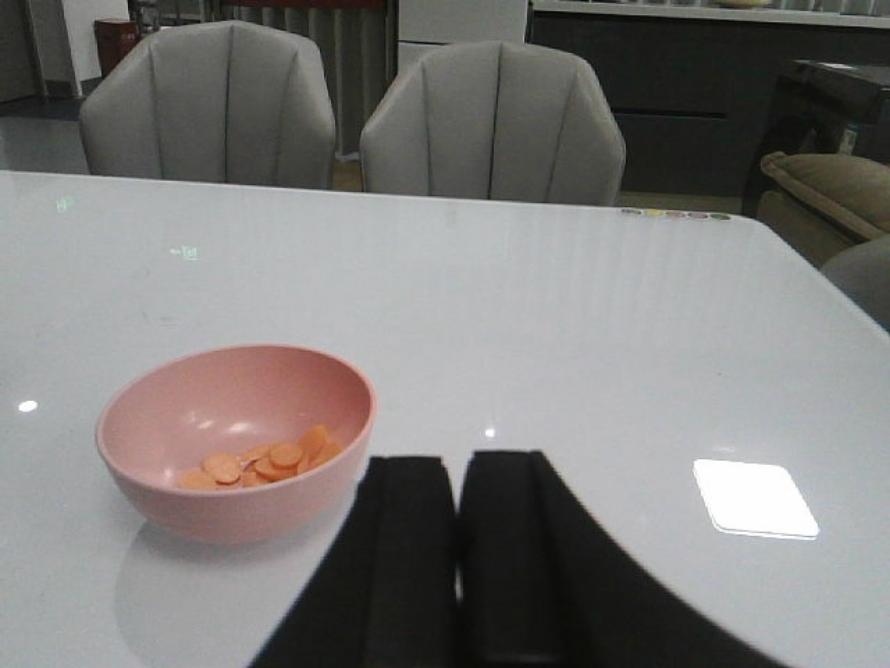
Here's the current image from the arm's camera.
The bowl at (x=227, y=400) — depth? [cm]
40.8 centimeters

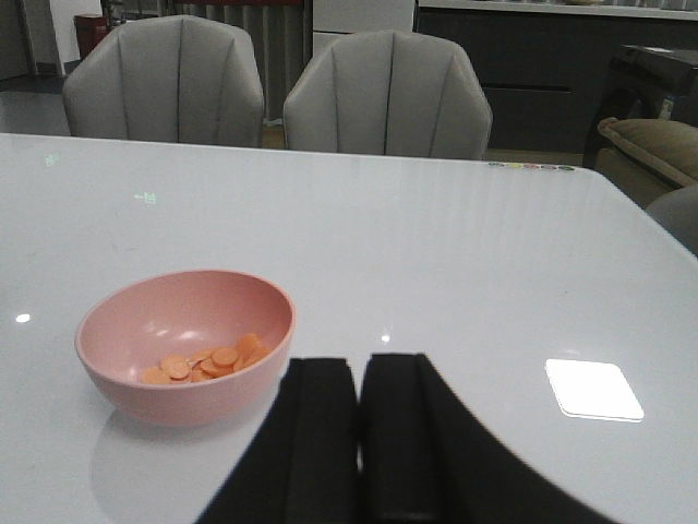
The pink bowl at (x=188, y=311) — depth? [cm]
41.0 centimeters

